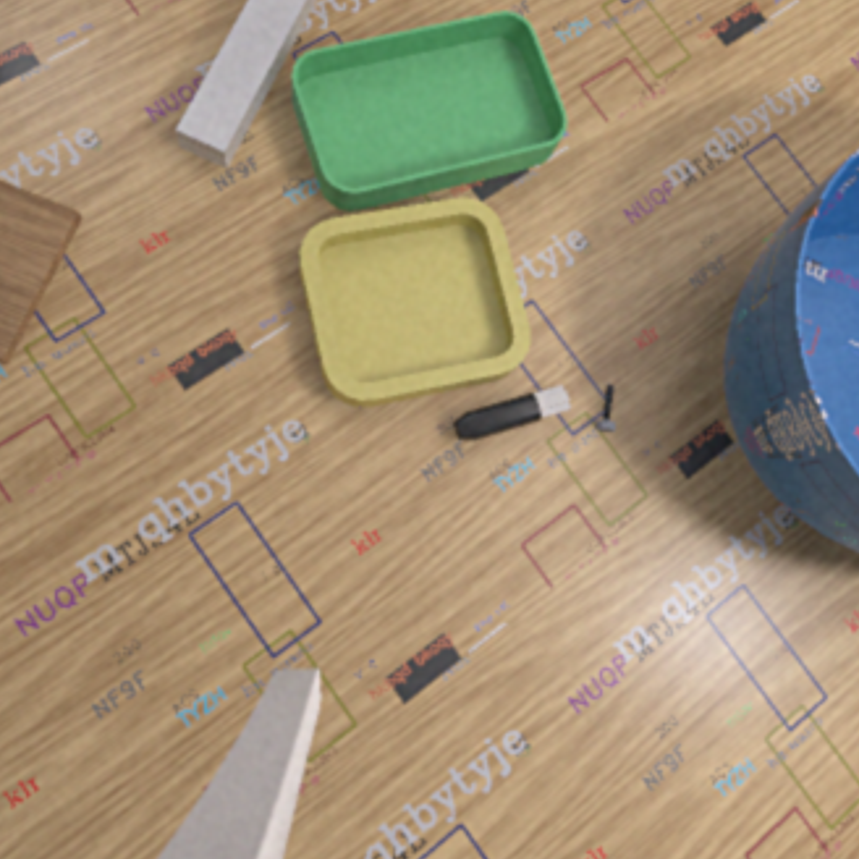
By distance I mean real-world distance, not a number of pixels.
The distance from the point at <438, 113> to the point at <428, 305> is 0.101 meters.
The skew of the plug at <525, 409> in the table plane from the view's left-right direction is 18°.
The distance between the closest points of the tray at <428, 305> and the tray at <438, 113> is 0.008 meters.
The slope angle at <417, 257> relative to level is 0°.
